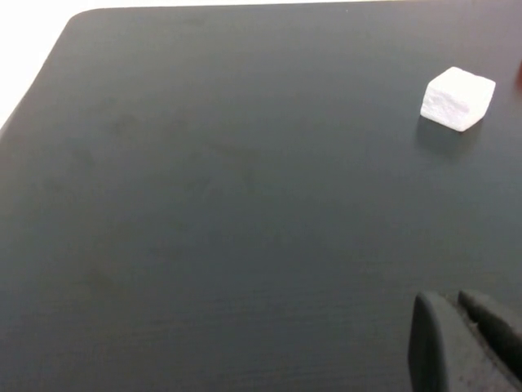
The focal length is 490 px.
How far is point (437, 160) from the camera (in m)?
0.330
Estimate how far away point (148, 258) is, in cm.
26.9
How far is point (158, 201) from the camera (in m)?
0.304
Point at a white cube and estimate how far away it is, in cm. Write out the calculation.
Location: (457, 97)
Edges: (427, 88), (486, 110)
Size in the image = √((486 - 427)² + (110 - 88)²) = 63 px
Actual size ≈ 4.6 cm
Distance = focal length · actual size / size in the image = 490 · 4.6 / 63 = 35.8 cm
